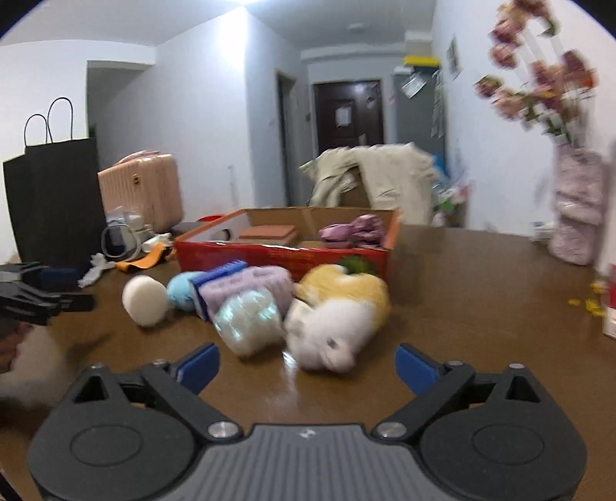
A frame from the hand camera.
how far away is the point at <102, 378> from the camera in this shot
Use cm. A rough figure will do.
About 7 cm from the camera.

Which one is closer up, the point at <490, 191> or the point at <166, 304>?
Closer: the point at <166, 304>

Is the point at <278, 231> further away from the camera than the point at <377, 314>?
Yep

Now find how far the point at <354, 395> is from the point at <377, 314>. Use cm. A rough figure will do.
That's roughly 8 cm.

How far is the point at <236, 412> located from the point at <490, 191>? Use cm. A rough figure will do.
Roughly 155 cm.

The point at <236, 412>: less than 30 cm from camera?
Yep

